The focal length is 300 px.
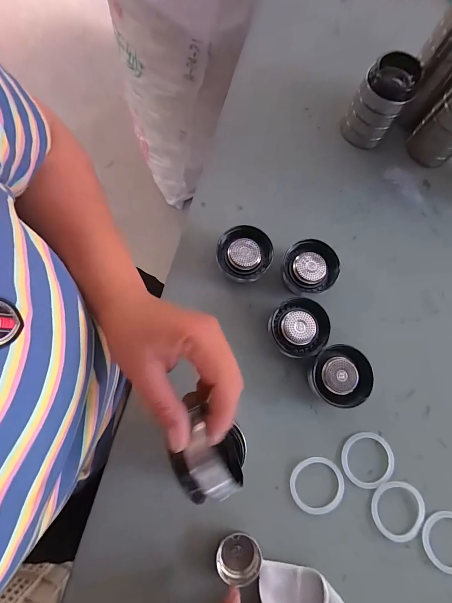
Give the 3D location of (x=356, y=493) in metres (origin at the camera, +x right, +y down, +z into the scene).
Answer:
(0.145, 0.212, 0.334)

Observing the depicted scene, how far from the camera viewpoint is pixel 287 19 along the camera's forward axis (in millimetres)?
511

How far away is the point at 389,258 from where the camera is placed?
40.5 centimetres

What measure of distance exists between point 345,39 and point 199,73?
0.319 m

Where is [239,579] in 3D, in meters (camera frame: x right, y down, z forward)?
(0.014, 0.276, 0.301)

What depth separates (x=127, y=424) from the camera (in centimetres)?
34.9

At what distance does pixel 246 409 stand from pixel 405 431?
186mm

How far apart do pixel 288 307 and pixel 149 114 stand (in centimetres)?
85.9

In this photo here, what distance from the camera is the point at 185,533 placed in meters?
0.320

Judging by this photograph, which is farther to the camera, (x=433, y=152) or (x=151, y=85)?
(x=151, y=85)

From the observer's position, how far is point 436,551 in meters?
0.322

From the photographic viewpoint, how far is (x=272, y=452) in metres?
0.344

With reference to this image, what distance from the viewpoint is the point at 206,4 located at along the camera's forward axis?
59.1 cm

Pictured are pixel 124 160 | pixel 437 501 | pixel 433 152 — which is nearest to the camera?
pixel 437 501

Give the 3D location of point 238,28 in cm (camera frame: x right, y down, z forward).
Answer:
(2.7, -56.4, 62.4)

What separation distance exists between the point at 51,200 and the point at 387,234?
40.5cm

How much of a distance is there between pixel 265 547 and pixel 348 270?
1.084ft

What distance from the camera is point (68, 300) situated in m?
0.226

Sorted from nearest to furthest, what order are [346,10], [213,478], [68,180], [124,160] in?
1. [213,478]
2. [68,180]
3. [346,10]
4. [124,160]

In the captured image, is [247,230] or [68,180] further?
[247,230]

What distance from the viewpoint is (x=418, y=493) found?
333 millimetres

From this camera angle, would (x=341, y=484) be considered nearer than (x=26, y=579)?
Yes

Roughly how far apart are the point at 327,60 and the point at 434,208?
0.373 metres
